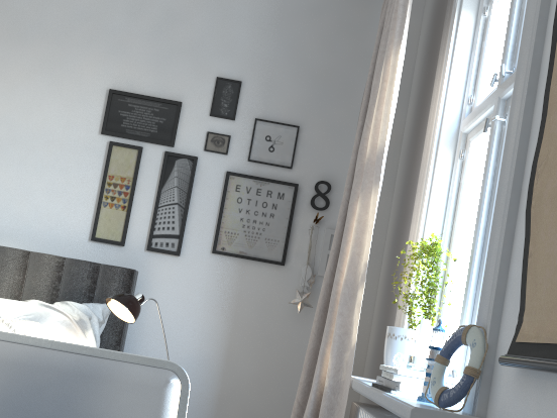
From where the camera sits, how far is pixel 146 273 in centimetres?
441

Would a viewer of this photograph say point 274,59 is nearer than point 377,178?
No

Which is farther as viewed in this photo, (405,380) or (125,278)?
(125,278)

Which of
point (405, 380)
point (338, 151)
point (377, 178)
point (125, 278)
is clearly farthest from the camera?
point (338, 151)

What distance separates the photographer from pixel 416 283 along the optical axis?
11.0ft

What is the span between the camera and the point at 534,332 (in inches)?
71.9

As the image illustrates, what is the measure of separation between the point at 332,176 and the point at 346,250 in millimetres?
996

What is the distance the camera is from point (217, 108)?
14.8 feet

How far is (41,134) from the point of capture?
448 centimetres

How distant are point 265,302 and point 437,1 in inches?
64.9

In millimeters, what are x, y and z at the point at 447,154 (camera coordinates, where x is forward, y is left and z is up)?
(3502, -659, 209)

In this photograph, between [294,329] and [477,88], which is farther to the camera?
[294,329]

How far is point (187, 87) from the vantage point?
4539mm

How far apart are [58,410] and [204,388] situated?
3.01 m

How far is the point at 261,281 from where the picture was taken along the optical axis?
443cm

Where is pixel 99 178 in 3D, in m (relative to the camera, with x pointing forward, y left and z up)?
(4.47, 0.89, 0.15)

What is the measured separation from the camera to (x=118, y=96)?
14.8 feet

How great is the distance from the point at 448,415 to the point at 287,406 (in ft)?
7.51

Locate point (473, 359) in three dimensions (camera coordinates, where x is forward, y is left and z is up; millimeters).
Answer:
(2179, -481, -371)

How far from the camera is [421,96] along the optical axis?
4.19 meters

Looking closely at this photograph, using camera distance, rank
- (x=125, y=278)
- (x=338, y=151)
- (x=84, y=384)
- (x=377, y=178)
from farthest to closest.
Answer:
1. (x=338, y=151)
2. (x=125, y=278)
3. (x=377, y=178)
4. (x=84, y=384)

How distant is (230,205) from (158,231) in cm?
38

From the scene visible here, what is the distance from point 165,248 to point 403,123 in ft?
4.43
